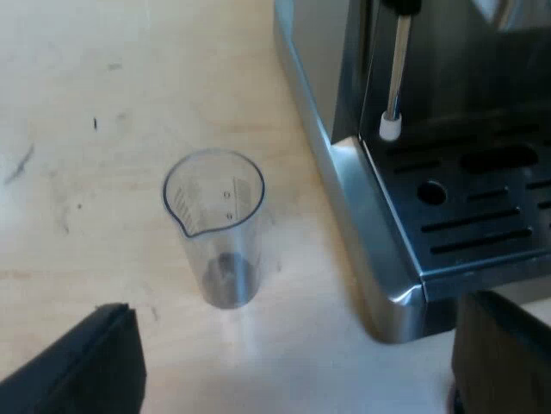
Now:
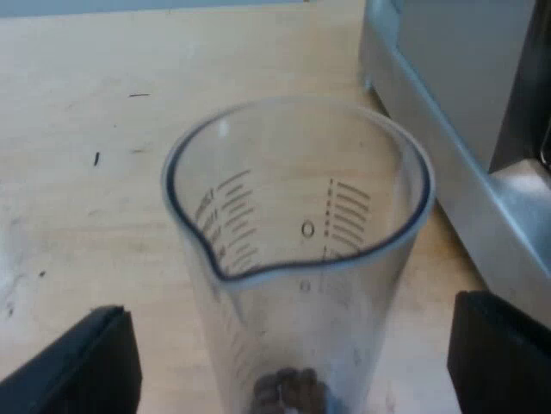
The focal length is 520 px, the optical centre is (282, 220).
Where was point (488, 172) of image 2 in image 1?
[330, 144]
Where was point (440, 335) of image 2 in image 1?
[308, 230]
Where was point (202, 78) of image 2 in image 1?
[159, 46]
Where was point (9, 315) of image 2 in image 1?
[67, 232]
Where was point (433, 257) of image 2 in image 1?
[310, 184]
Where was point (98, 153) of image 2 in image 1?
[95, 118]
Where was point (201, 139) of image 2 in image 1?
[174, 169]
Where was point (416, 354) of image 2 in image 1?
[294, 241]
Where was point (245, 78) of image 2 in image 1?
[191, 45]
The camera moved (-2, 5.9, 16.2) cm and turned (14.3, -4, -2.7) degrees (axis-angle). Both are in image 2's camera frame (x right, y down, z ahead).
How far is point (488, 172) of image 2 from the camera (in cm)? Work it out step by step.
In image 1: (330, 144)
Lens distortion: small
With the camera's turn undone = (330, 144) rotated by (-14.3, 4, 2.7) degrees = (367, 278)
Shift in x = 367 − 488 = -121 px
Pixels from centre = 367 − 282 = 85 px
Depth = (focal length × move right − pixels from centre × move ahead) / shift = (520 × (-2) − 85 × 16.2) / (-121) = (-1040 − 1377) / (-121) = -2417 / (-121) = 20.0 cm
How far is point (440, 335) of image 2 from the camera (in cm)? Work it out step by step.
In image 1: (308, 230)
Lens distortion: small
With the camera's turn undone = (308, 230) rotated by (-14.3, 4, 2.7) degrees = (343, 366)
Shift in x = 343 − 440 = -97 px
Pixels from centre = 343 − 282 = 61 px
Depth = (focal length × move right − pixels from centre × move ahead) / shift = (520 × (-2) − 61 × 16.2) / (-97) = (-1040 − 988.2) / (-97) = -2028.2 / (-97) = 20.9 cm
